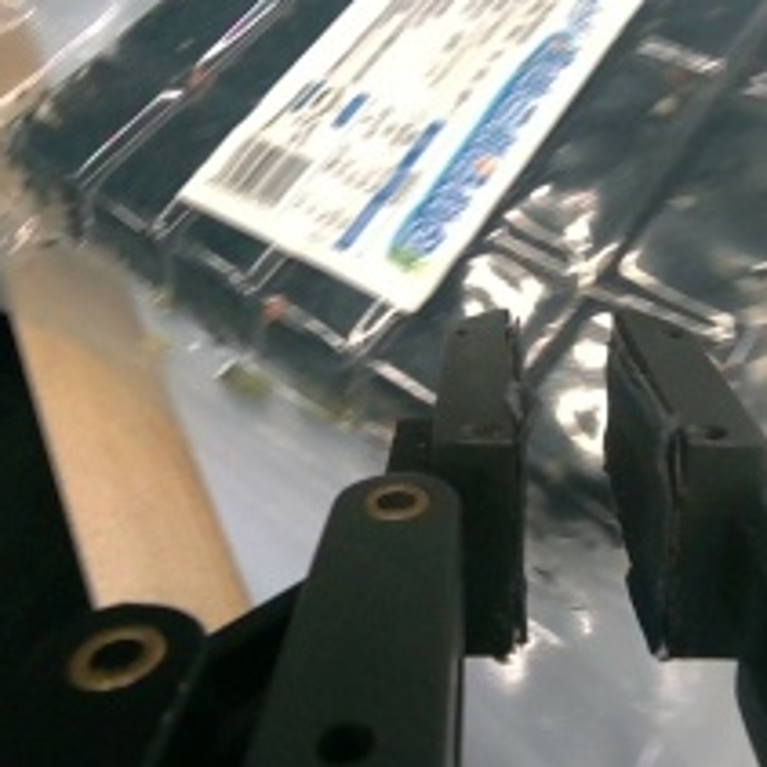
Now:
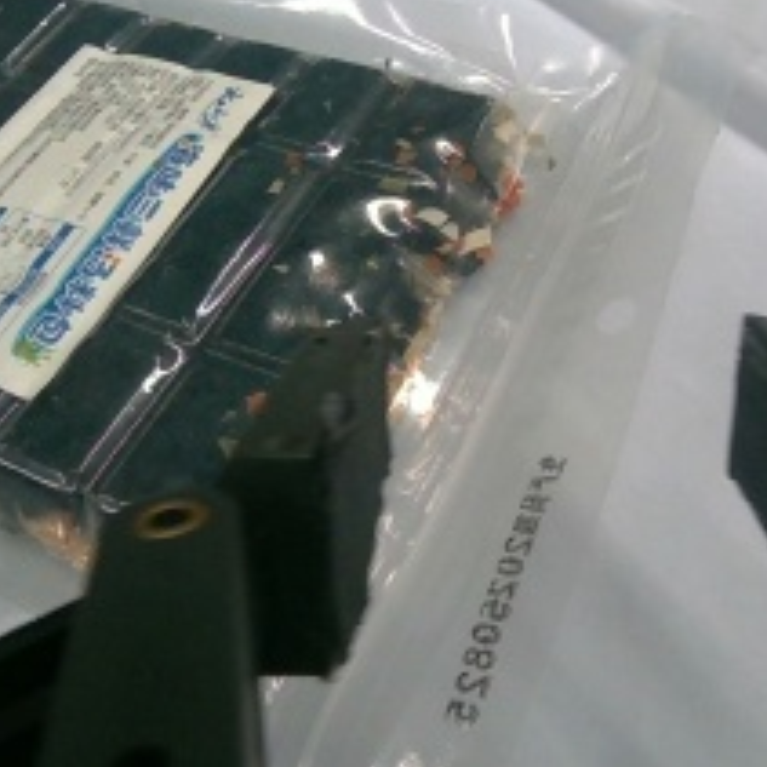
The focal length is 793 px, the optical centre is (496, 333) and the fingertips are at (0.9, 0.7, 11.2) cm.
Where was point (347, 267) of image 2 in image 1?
[755, 210]
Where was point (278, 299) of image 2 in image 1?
[679, 239]
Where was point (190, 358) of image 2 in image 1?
[581, 291]
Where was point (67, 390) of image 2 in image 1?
[448, 308]
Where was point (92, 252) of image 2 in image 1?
[464, 157]
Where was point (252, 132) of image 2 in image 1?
[630, 38]
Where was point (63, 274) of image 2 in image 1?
[434, 177]
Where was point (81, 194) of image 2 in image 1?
[446, 89]
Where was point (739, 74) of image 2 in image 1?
out of view
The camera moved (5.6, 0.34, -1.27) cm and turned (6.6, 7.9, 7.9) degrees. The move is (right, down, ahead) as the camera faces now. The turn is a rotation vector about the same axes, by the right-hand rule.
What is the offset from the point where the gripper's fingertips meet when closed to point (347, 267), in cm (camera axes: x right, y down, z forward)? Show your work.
In image 1: (755, 210)
Lens distortion: small
With the camera's turn undone = (755, 210) rotated by (-6.6, -7.9, -7.9) degrees = (624, 279)
Disparity in x = 624 − 347 = 277 px
Pixels from centre = 624 − 496 = 128 px
Depth = (focal length × move right − pixels from centre × move ahead) / disparity = (793 × 5.6 − 128 × (-1.27)) / 277 = (4440.8 − (-162.56)) / 277 = 4603.36 / 277 = 16.6 cm
Right of the camera = (x − centre x) × depth / focal length = (347 − 496) × 16.6 / 793 = -3.1 cm
Down from the camera = (y − centre y) × depth / focal length = (267 − 333) × 16.6 / 793 = -1.4 cm
Offset = (right, down, depth) − fingertips = (-3.1, -1.4, 16.6) − (0.9, 0.7, 11.2) = (-4.0, -2.1, 5.4) cm
Is that point where the fingertips would close? no
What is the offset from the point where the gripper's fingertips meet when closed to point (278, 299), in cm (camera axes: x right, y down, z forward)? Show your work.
In image 1: (679, 239)
Lens distortion: small
With the camera's turn undone = (679, 239) rotated by (-6.6, -7.9, -7.9) degrees = (558, 316)
Disparity in x = 558 − 278 = 280 px
Pixels from centre = 558 − 496 = 62 px
Depth = (focal length × move right − pixels from centre × move ahead) / disparity = (793 × 5.6 − 62 × (-1.27)) / 280 = (4440.8 − (-78.74)) / 280 = 4519.54 / 280 = 16.1 cm
Right of the camera = (x − centre x) × depth / focal length = (278 − 496) × 16.1 / 793 = -4.4 cm
Down from the camera = (y − centre y) × depth / focal length = (299 − 333) × 16.1 / 793 = -0.7 cm
Offset = (right, down, depth) − fingertips = (-4.4, -0.7, 16.1) − (0.9, 0.7, 11.2) = (-5.3, -1.4, 4.9) cm
Is that point where the fingertips would close? no
